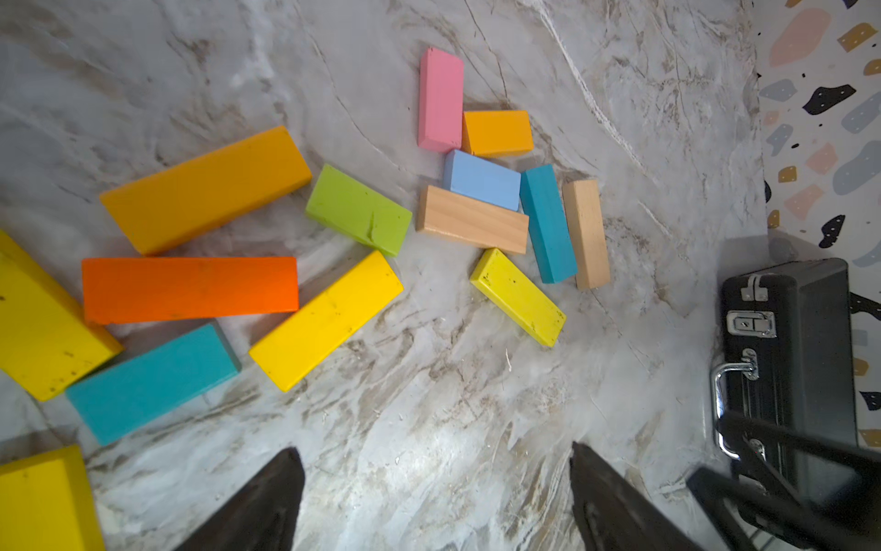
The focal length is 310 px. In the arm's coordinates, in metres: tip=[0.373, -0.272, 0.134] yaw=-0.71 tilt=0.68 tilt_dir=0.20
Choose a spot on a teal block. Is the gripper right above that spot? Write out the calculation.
Teal block: at (153, 381)
Spot straight below the gripper: (355, 377)
Error right in the picture ≈ -0.100 m
Error up in the picture ≈ 0.012 m
Picture right, in the arm's axes = (cos(yaw), sin(yaw)) = (cos(-0.71), sin(-0.71)) = (0.758, -0.652)
Picture up, in the arm's axes = (-sin(yaw), cos(yaw)) = (0.652, 0.758)
Move = error right * picture right + error up * picture up = -0.100 * (0.758, -0.652) + 0.012 * (0.652, 0.758) = (-0.068, 0.074) m
Target = tip + move = (0.373, -0.272) + (-0.068, 0.074) = (0.305, -0.198) m
Length of the move = sqrt((-0.068)^2 + 0.074^2) = 0.100 m
Lined up (within 0.02 m)? 0.100 >= 0.02, so no
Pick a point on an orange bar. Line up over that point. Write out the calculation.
Orange bar: at (191, 288)
Spot straight below the gripper: (355, 377)
Error right in the picture ≈ -0.085 m
Error up in the picture ≈ 0.055 m
Picture right, in the arm's axes = (cos(yaw), sin(yaw)) = (cos(-0.71), sin(-0.71)) = (0.758, -0.652)
Picture up, in the arm's axes = (-sin(yaw), cos(yaw)) = (0.652, 0.758)
Move = error right * picture right + error up * picture up = -0.085 * (0.758, -0.652) + 0.055 * (0.652, 0.758) = (-0.029, 0.097) m
Target = tip + move = (0.373, -0.272) + (-0.029, 0.097) = (0.344, -0.175) m
Length of the move = sqrt((-0.029)^2 + 0.097^2) = 0.101 m
Lined up to begin with (within 0.02 m)? 0.101 >= 0.02, so no
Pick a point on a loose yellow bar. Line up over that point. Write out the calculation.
Loose yellow bar: at (326, 319)
Spot straight below the gripper: (355, 377)
Error right in the picture ≈ -0.020 m
Error up in the picture ≈ 0.037 m
Picture right, in the arm's axes = (cos(yaw), sin(yaw)) = (cos(-0.71), sin(-0.71)) = (0.758, -0.652)
Picture up, in the arm's axes = (-sin(yaw), cos(yaw)) = (0.652, 0.758)
Move = error right * picture right + error up * picture up = -0.020 * (0.758, -0.652) + 0.037 * (0.652, 0.758) = (0.009, 0.041) m
Target = tip + move = (0.373, -0.272) + (0.009, 0.041) = (0.382, -0.231) m
Length of the move = sqrt(0.009^2 + 0.041^2) = 0.042 m
Lined up to begin with (within 0.02 m)? 0.042 >= 0.02, so no
